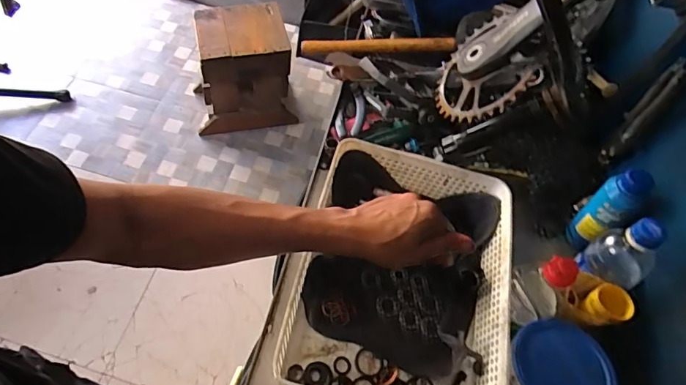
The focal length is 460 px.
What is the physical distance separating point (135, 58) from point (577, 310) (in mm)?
1854

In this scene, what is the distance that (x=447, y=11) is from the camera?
82.9cm

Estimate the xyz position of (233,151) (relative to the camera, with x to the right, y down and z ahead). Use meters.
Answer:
(-0.427, -0.161, 1.745)

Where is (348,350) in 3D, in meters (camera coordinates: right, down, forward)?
(0.004, 0.194, 0.591)

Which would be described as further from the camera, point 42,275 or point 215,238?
point 42,275

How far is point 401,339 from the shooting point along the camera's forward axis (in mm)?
607

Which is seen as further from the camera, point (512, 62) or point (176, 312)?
point (176, 312)

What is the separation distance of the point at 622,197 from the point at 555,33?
0.978ft

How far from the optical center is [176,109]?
179.3cm

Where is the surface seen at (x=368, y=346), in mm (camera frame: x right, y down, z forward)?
(29, 190, 598)

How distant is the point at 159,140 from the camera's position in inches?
67.05

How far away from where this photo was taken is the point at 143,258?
1.445 ft

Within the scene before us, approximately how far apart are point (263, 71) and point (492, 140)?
1.174 metres

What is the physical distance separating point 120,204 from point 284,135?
4.688 ft

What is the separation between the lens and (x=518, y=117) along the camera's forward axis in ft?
1.679

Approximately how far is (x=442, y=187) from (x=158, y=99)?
151.0 cm

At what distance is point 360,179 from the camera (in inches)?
27.89

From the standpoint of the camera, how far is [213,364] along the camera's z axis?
1331 millimetres

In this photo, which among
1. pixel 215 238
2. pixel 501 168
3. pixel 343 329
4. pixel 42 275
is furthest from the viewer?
pixel 42 275

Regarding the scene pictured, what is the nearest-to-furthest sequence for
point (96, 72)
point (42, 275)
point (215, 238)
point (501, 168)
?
1. point (215, 238)
2. point (501, 168)
3. point (42, 275)
4. point (96, 72)

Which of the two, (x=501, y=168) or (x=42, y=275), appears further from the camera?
(x=42, y=275)

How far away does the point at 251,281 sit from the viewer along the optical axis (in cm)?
149.1

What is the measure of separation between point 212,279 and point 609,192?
1.192 meters
